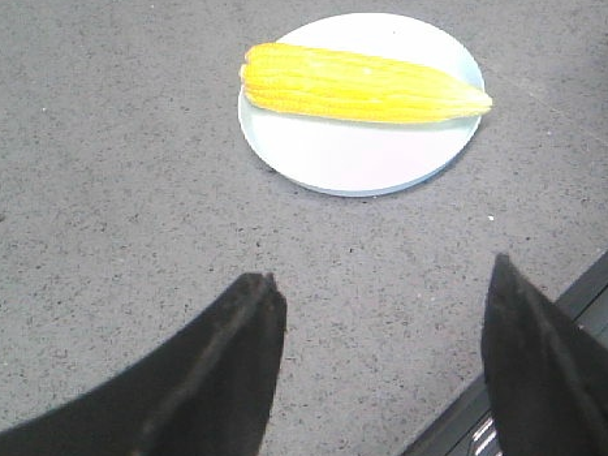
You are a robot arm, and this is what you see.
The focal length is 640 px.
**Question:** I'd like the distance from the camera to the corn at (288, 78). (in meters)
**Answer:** 0.450

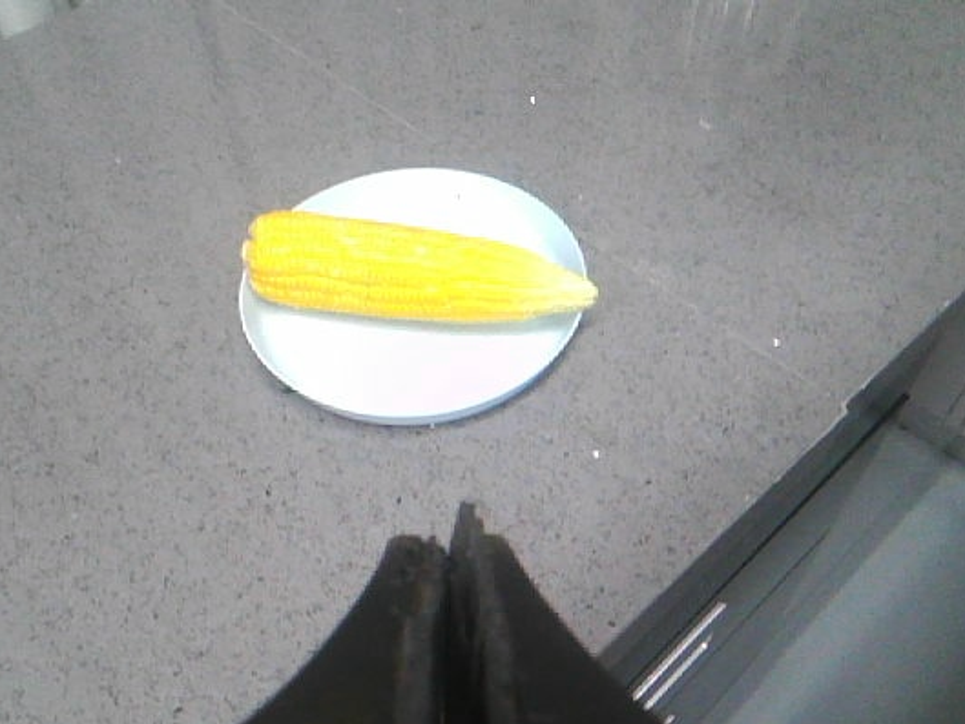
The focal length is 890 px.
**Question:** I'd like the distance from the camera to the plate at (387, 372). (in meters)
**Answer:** 0.453

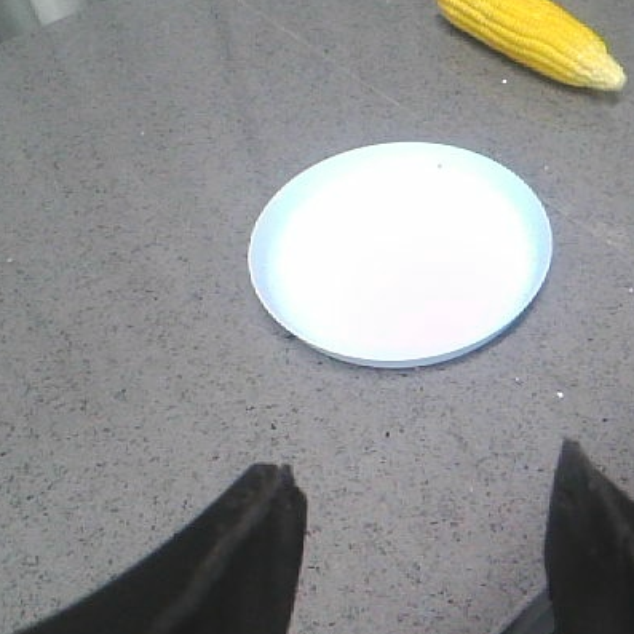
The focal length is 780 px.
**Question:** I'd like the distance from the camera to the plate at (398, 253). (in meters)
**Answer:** 0.491

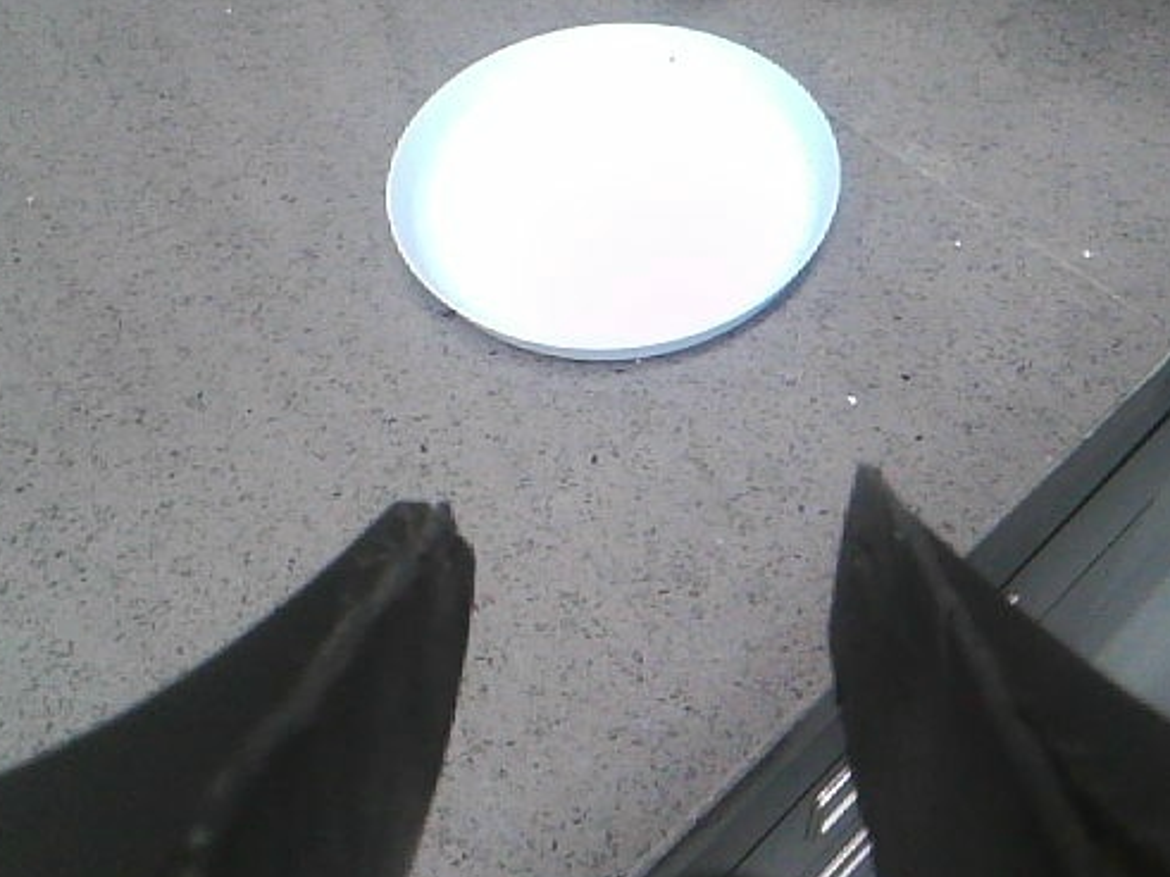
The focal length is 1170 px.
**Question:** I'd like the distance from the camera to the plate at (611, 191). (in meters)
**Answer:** 0.490

